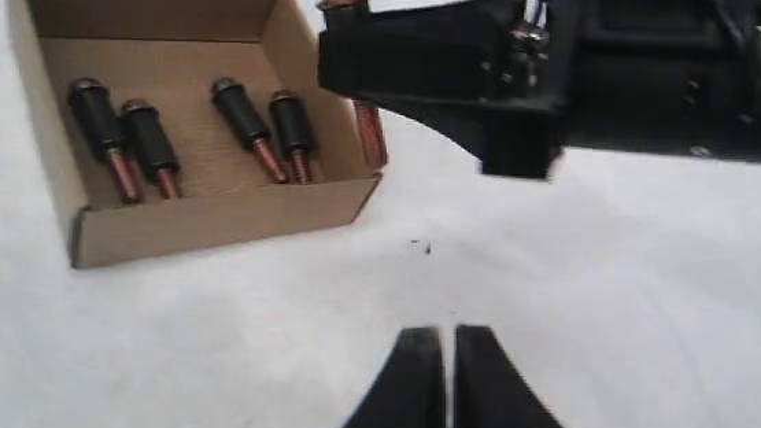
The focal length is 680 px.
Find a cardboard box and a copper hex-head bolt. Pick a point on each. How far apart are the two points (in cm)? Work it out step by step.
Cardboard box: at (156, 36), depth ≈ 40.5 cm
Copper hex-head bolt: at (87, 98), depth ≈ 35.2 cm
Gap across the image ≈ 4.6 cm
Depth gap = 40.5 - 35.2 = 5.3 cm
Straight-line distance = sqrt(gap across the image^2 + depth gap^2) = sqrt(4.6^2 + 5.3^2) = 7.0 cm
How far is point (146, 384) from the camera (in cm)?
29.5
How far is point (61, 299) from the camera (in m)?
0.302
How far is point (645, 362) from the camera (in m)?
0.437
